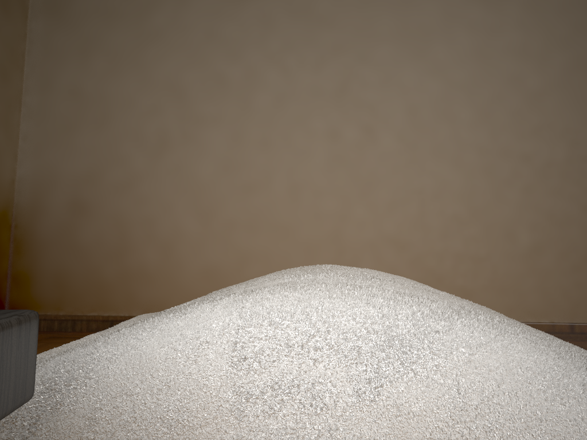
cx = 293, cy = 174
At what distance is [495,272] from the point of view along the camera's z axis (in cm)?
296

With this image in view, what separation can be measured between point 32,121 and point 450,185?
2712 millimetres

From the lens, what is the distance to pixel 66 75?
11.0 ft

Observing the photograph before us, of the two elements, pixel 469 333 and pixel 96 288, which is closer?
pixel 469 333

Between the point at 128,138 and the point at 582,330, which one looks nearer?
the point at 582,330

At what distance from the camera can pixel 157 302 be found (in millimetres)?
3108

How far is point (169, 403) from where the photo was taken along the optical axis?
14.0 inches

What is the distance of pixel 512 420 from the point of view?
0.33 m

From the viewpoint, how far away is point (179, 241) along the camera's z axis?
3.15 m

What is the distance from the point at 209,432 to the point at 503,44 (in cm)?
325

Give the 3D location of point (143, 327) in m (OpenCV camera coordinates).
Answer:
(-0.13, 0.13, 0.43)

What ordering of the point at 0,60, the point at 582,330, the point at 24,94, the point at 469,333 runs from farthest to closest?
the point at 24,94
the point at 0,60
the point at 582,330
the point at 469,333

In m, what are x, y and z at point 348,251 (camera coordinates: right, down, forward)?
(0.33, 0.46, 3.05)

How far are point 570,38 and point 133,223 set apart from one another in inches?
116

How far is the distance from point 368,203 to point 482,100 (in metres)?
0.94

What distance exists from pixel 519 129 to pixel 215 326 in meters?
3.06

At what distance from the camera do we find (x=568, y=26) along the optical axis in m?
3.12

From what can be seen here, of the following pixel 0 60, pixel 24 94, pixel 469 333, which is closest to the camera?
pixel 469 333

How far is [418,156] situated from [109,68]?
2078mm

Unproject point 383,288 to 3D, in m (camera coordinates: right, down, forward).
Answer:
(0.08, 0.11, 0.48)

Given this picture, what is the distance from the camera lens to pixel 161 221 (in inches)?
125

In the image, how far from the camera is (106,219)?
10.5 ft

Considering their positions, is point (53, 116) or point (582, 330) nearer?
point (582, 330)
